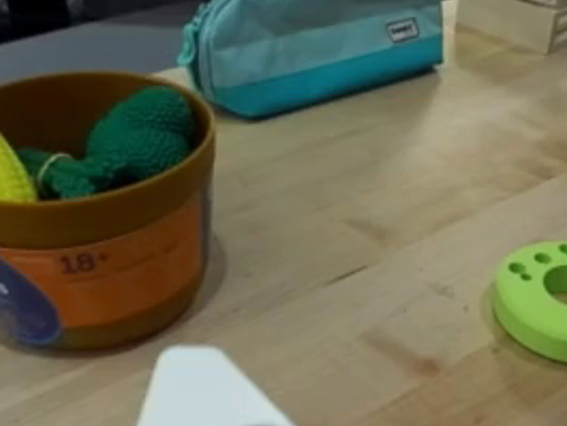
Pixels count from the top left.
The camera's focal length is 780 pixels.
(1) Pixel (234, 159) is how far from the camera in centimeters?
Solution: ~56.4 cm
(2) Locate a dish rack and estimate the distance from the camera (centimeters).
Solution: I don't see the dish rack anywhere in the frame.
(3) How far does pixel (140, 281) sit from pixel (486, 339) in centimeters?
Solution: ~18.2 cm
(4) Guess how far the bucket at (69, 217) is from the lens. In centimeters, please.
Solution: ~34.2 cm
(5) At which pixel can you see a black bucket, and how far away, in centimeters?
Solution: I don't see the black bucket anywhere in the frame.
